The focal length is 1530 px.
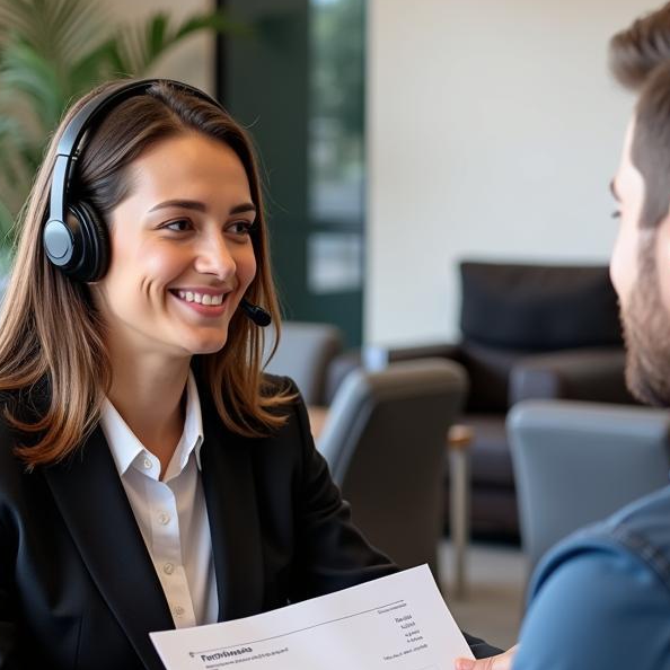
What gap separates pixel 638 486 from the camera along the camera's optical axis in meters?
3.57

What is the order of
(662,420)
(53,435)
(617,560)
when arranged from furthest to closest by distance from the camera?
1. (662,420)
2. (53,435)
3. (617,560)

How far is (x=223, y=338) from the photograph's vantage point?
69.5 inches

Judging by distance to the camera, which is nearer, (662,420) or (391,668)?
(391,668)

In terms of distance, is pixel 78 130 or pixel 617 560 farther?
pixel 78 130

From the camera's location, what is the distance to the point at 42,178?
5.97 ft

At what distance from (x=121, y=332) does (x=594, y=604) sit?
3.32ft

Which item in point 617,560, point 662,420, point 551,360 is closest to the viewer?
point 617,560

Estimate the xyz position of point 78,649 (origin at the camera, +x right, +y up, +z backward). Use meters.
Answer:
(-0.26, -0.32, -1.60)

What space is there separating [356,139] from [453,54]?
69cm

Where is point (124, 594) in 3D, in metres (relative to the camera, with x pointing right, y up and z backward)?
(-0.22, -0.27, -1.61)

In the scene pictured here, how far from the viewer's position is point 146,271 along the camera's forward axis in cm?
174

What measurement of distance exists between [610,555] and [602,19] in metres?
6.24

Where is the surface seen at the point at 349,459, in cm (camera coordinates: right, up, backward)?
(3, -28, -349)

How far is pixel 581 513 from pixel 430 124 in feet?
12.5

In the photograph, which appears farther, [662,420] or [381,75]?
[381,75]

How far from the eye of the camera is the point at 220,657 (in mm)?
1303

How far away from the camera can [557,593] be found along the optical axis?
0.88m

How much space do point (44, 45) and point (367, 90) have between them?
1.54 m

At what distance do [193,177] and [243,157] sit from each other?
0.12 meters

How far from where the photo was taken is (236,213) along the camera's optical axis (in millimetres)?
1811

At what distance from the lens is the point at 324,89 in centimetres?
762

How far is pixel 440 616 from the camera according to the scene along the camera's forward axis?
1464mm
